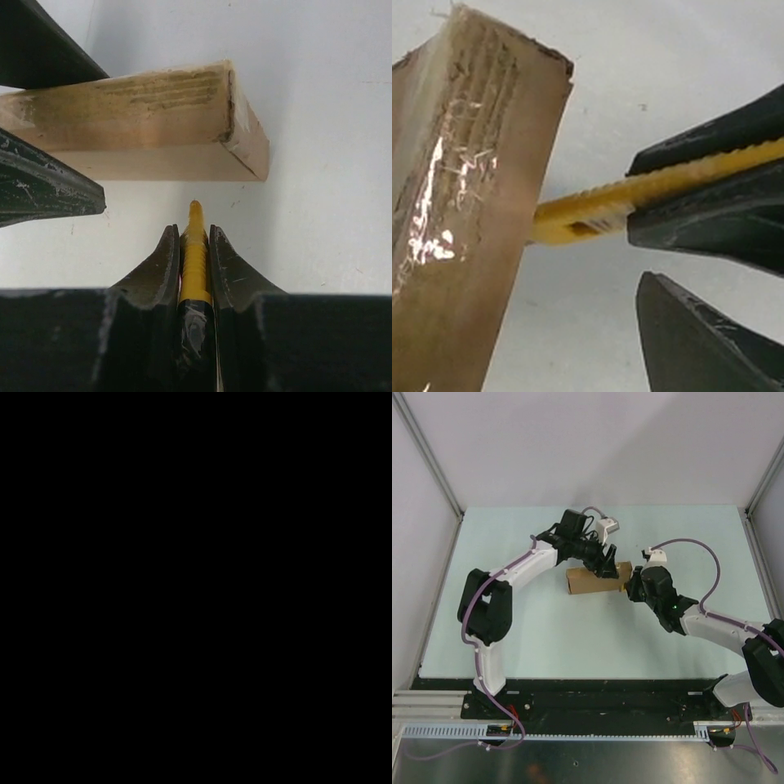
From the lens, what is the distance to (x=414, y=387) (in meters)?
0.14

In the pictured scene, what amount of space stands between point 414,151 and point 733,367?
8.3cm

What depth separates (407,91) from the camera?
162 millimetres

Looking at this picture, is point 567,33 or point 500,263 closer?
point 500,263

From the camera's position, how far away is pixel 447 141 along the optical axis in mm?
144

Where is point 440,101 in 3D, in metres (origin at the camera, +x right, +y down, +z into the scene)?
(-0.034, -0.022, 0.145)

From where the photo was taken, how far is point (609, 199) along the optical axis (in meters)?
0.20

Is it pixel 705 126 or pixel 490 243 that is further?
pixel 705 126

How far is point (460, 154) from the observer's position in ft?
0.48

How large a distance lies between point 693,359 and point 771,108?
0.283 ft

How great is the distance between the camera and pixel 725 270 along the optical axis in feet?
1.14

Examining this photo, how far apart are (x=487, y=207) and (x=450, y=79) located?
3.1 cm

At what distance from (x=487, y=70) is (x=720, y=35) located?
9.20 inches

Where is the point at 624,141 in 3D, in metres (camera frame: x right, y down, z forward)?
(0.017, -0.027, 0.323)

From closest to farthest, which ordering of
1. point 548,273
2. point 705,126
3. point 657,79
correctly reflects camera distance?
point 705,126 < point 548,273 < point 657,79

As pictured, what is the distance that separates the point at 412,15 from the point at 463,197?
158 mm

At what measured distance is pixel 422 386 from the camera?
0.447 feet

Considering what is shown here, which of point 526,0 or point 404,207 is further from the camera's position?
point 526,0

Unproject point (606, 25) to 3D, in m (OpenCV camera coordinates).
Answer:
(0.008, -0.084, 0.323)

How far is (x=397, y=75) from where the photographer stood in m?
0.18

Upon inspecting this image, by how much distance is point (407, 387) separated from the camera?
0.13m

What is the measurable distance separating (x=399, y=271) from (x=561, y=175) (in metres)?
0.17

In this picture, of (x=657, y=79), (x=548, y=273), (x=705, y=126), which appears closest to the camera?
(x=705, y=126)
